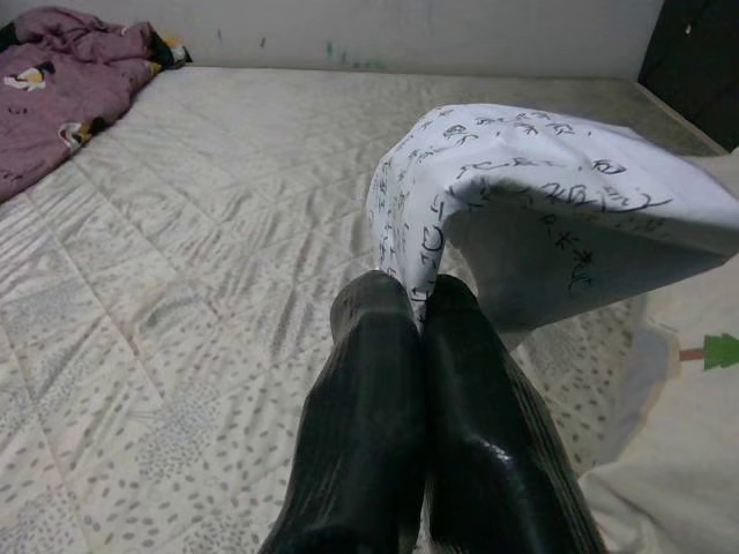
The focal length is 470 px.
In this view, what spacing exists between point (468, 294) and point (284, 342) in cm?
45.1

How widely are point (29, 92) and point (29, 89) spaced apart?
21 mm

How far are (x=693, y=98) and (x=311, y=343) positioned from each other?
1.014m

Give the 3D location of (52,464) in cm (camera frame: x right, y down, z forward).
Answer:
(-27.1, 16.2, 40.1)

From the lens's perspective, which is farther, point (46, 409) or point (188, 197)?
point (188, 197)

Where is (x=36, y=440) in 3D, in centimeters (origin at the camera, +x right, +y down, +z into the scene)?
(-29.7, 14.8, 41.9)

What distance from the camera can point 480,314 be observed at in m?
0.072

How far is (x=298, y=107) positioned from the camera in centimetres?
105.6

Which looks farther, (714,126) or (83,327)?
(714,126)

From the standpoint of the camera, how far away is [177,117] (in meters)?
1.008

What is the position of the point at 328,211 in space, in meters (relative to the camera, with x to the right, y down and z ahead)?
(-0.062, -0.097, 0.721)

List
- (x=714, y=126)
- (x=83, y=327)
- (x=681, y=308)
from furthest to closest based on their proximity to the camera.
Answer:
(x=714, y=126)
(x=83, y=327)
(x=681, y=308)

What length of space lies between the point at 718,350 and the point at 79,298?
2.147ft

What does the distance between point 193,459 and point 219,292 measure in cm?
21.9

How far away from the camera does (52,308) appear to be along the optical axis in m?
0.550

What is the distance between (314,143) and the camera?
91.1 centimetres

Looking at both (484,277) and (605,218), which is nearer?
(605,218)

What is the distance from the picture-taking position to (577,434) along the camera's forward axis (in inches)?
17.16

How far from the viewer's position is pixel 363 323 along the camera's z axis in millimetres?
67

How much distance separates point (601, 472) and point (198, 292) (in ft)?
1.510

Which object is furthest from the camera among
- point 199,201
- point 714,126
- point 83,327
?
point 714,126

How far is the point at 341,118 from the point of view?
3.316 ft

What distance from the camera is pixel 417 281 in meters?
0.076
